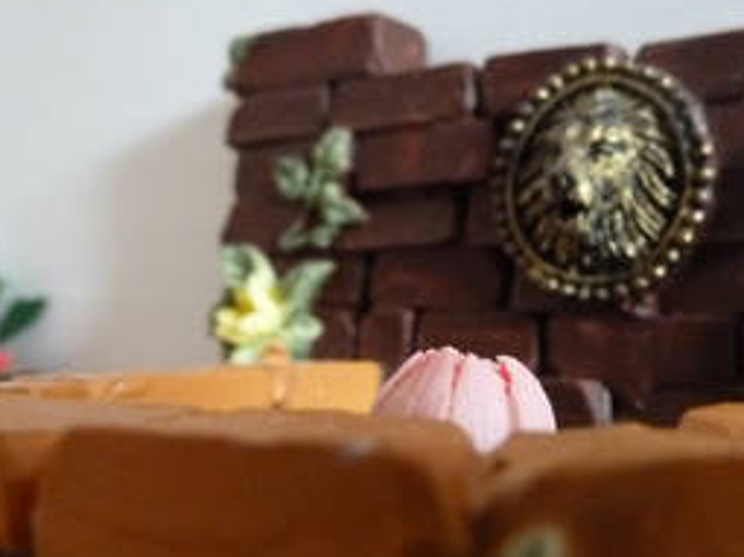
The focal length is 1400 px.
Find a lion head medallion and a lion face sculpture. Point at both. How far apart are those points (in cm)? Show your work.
Lion head medallion: at (602, 179), depth ≈ 14.3 cm
Lion face sculpture: at (599, 185), depth ≈ 14.3 cm
Gap in the image plane ≈ 0.1 cm
Depth gap = 14.3 - 14.3 = 0.0 cm
Total distance = sqrt(gap in the image plane^2 + depth gap^2) = sqrt(0.1^2 + 0.0^2) = 0.1 cm
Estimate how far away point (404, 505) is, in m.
0.071
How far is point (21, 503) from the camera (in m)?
0.082
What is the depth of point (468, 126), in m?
0.157
